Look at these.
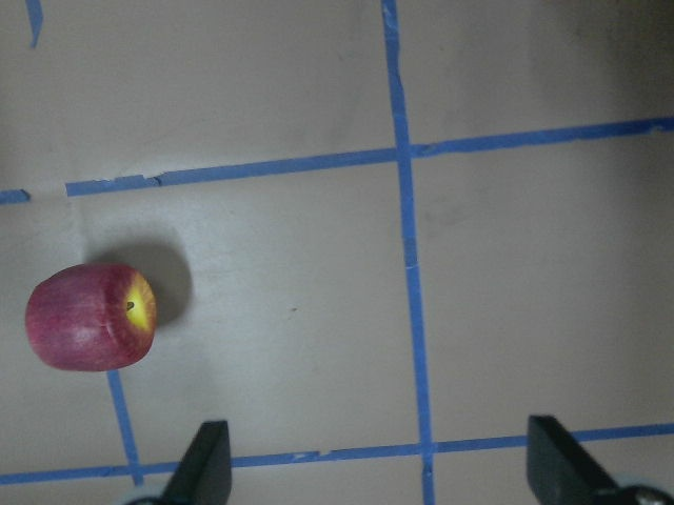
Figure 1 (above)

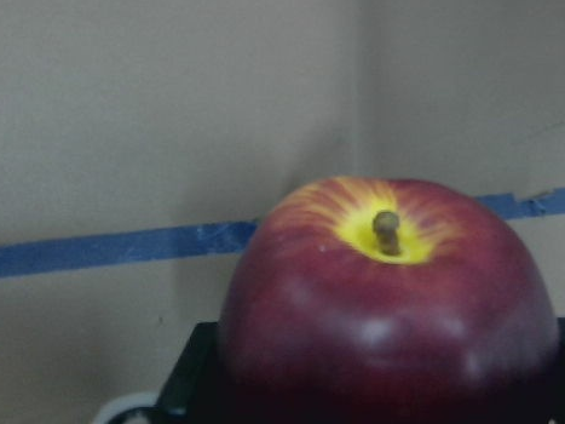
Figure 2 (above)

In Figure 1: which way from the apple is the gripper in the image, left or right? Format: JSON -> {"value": "right"}
